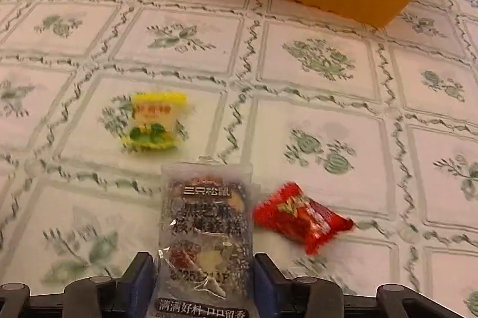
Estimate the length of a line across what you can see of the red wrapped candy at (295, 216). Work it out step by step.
Real size: about 3.6 cm
Opposite edges: (267, 198), (331, 240)
Apparent size = sqrt((331 - 267)^2 + (240 - 198)^2) = 77 px
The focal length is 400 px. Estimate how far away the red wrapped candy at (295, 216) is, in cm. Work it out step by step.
Depth = focal length * real size / apparent size = 400 * 3.6 / 77 = 18.7 cm
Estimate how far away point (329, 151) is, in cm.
21.5
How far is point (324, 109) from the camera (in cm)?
23.5
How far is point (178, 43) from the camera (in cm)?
27.3
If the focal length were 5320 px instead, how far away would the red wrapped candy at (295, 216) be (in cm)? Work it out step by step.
Depth = focal length * real size / apparent size = 5320 * 3.6 / 77 = 248.7 cm
